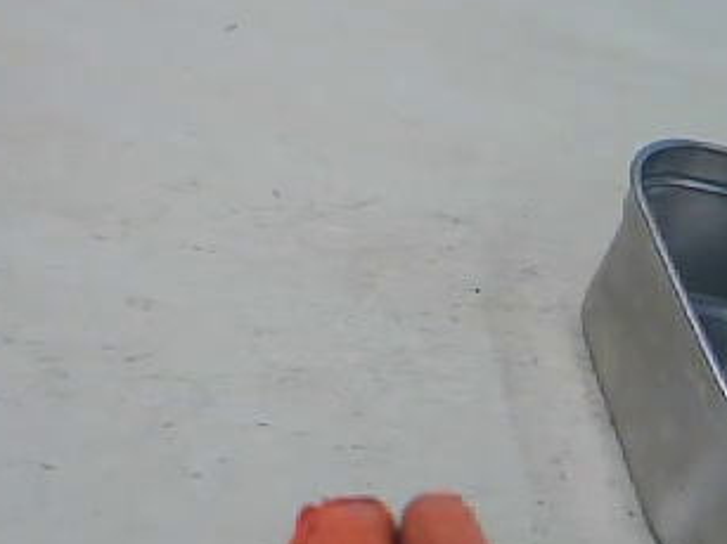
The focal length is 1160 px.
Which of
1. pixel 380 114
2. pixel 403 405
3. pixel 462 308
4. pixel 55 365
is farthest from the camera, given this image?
pixel 380 114

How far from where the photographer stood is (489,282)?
0.384 metres

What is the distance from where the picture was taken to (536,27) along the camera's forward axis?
52.8cm

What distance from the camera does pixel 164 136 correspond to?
0.379 meters

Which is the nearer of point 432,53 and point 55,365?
point 55,365

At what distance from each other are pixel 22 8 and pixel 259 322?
0.151m

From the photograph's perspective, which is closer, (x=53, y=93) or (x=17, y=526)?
(x=17, y=526)

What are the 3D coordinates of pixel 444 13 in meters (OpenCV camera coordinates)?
(0.035, -0.113, 0.507)

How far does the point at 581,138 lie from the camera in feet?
1.544

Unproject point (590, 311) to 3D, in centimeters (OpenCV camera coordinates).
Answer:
(7.3, 1.3, 37.4)

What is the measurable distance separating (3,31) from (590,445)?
0.232 metres

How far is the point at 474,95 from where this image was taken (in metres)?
0.465

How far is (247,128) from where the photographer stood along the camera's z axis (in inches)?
15.67

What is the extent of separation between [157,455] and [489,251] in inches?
5.95

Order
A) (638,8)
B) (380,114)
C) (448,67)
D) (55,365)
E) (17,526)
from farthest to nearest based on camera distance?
(638,8) → (448,67) → (380,114) → (55,365) → (17,526)

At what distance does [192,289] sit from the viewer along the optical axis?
334mm

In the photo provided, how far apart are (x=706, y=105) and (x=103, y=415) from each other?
1.125 ft

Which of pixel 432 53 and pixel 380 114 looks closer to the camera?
pixel 380 114

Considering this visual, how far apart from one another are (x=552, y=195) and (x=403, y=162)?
0.060 metres

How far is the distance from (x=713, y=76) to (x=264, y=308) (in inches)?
12.18

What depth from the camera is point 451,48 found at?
48.7cm

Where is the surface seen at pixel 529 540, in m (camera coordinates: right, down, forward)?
(0.044, 0.072, 0.311)

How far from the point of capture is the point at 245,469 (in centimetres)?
29.6
